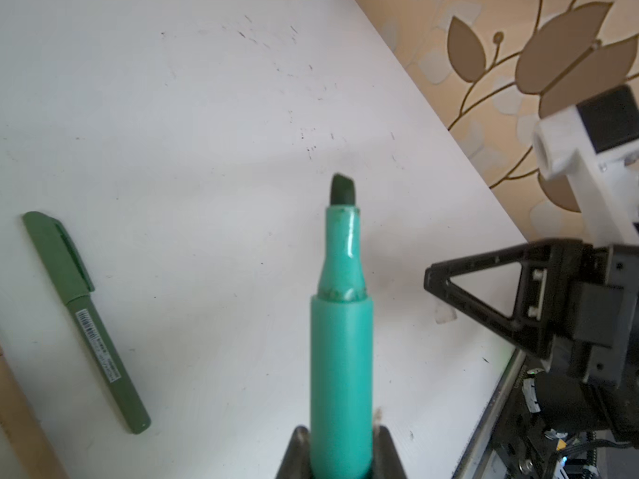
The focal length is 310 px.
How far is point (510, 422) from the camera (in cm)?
31.9
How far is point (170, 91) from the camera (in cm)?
28.4
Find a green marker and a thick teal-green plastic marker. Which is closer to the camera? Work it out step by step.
Green marker: pixel (62, 262), depth ≈ 18.1 cm
Thick teal-green plastic marker: pixel (340, 303), depth ≈ 6.3 cm
Comparison: 6.3 < 18.1
Closer: thick teal-green plastic marker
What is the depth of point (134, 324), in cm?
19.5
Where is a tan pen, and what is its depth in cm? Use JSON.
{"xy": [43, 465], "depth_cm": 14.8}
